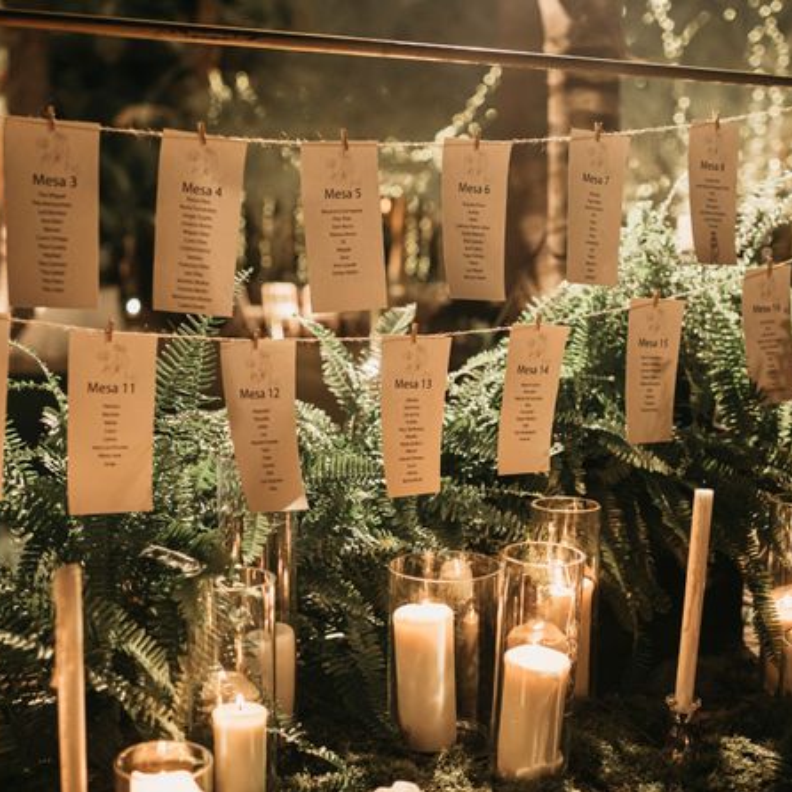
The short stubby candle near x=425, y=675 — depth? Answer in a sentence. The distance from the camera to the short stubby candle near x=425, y=675 is 180 centimetres.
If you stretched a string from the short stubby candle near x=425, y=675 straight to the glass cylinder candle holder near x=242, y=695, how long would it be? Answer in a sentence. The short stubby candle near x=425, y=675 and the glass cylinder candle holder near x=242, y=695 sit about 22 centimetres from each other.
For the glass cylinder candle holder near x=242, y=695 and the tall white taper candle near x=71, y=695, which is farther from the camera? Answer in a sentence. Given the glass cylinder candle holder near x=242, y=695 and the tall white taper candle near x=71, y=695, the farther one from the lens is the glass cylinder candle holder.
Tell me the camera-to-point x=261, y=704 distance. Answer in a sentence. The estimated depth of point x=261, y=704 from the camera is 170 centimetres.
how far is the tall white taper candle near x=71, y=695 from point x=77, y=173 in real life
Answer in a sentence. The straight-line distance between point x=77, y=173 and the tall white taper candle near x=71, y=695 is 54 centimetres.
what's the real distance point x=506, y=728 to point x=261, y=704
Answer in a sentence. The actual distance between point x=506, y=728 and point x=261, y=704 is close to 27 centimetres.
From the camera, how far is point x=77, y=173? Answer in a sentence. Point x=77, y=173 appears at a camera distance of 163 centimetres.
